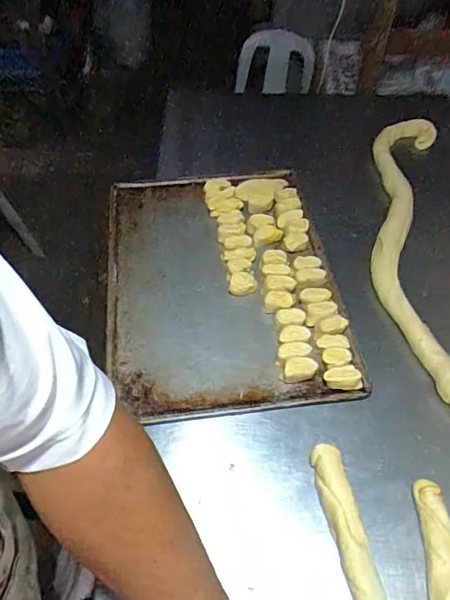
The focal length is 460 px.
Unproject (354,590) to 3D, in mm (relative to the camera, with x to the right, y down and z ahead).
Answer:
(126, 282, 444)

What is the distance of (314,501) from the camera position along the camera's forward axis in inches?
20.00

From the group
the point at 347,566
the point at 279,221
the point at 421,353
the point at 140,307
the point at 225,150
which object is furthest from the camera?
the point at 225,150

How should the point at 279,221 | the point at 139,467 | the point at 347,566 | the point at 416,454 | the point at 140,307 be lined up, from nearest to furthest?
the point at 139,467 → the point at 347,566 → the point at 416,454 → the point at 140,307 → the point at 279,221

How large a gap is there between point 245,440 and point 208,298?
0.225 m

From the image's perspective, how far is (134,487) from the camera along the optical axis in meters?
0.319

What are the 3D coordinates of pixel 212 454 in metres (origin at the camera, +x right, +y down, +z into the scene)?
(-0.014, 0.181, 0.535)

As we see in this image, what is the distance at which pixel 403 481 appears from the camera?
515 mm

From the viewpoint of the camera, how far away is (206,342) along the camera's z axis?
62.6 centimetres

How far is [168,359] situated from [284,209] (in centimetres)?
32.6

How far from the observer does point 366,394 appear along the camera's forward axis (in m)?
0.579

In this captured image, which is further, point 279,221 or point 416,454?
point 279,221

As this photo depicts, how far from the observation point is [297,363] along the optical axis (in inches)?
22.84

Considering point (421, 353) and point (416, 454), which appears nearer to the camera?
point (416, 454)

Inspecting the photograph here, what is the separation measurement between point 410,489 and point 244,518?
186mm

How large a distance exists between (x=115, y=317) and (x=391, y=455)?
40.3cm

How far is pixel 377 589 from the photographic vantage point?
44.1 centimetres

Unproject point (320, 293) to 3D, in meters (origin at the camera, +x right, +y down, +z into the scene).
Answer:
(0.135, -0.009, 0.645)

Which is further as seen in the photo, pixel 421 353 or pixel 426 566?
pixel 421 353

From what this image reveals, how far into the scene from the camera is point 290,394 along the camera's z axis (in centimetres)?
58.2

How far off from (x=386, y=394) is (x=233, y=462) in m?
0.217

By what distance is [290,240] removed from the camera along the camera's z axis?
2.381 ft

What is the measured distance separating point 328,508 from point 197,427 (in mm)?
172
